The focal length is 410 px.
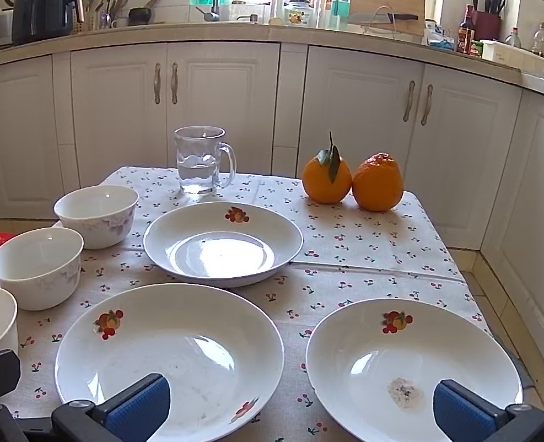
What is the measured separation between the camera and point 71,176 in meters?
1.463

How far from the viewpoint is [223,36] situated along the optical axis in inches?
47.07

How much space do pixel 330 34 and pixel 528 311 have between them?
1.049 m

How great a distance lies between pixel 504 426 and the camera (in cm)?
6.8

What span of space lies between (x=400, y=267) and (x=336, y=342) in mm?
195

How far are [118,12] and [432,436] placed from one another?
190.9cm

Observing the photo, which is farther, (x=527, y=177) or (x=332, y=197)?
(x=527, y=177)

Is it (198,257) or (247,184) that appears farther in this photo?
(247,184)

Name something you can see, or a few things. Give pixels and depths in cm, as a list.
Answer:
- cherry-print cloth (345,249): 51.9 cm

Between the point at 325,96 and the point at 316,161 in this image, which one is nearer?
the point at 316,161

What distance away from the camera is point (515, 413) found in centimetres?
7.5

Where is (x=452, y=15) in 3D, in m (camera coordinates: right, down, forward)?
(0.759, -0.944, 1.529)

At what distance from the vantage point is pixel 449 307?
420 mm

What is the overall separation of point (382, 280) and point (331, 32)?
0.966m

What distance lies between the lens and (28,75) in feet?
4.221

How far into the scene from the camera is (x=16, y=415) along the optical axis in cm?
24.8

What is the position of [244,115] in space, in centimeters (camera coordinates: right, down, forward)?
(-9.2, -35.3, 134.0)

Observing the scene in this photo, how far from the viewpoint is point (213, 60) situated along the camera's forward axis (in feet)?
4.153
